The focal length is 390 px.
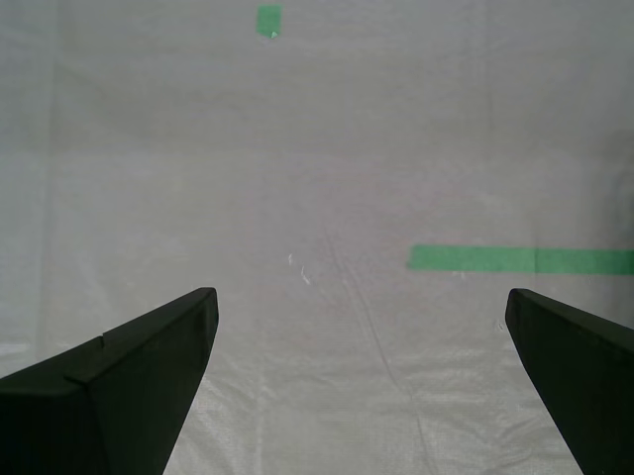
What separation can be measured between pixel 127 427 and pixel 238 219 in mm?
239

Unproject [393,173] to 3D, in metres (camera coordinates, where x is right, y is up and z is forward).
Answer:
(0.054, 0.052, 0.297)

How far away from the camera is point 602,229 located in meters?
0.291

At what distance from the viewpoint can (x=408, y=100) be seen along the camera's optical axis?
0.301 meters

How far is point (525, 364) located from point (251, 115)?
26.7 cm

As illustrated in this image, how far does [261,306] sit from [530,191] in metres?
0.222

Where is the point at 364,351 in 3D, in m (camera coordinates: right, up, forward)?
(0.030, -0.082, 0.289)

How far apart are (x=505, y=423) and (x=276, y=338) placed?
179 millimetres

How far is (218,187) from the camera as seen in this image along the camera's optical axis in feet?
0.987

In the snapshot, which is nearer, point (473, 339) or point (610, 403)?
point (610, 403)

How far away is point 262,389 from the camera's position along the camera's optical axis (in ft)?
0.948

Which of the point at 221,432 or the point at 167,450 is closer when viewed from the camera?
the point at 167,450

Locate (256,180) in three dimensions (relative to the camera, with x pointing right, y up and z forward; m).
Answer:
(-0.052, 0.047, 0.300)

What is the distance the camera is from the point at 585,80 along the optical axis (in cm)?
29.8

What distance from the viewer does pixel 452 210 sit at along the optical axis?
0.965ft

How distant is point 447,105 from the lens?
30.0 centimetres

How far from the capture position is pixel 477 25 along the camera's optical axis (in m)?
0.303

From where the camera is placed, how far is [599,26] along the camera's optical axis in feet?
0.984

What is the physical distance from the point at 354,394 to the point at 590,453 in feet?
0.733

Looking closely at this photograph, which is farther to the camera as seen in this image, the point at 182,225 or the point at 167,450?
the point at 182,225

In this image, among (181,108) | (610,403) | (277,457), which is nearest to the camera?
(610,403)

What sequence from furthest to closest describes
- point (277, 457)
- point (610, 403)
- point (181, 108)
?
point (181, 108) > point (277, 457) > point (610, 403)

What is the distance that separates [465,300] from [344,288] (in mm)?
91
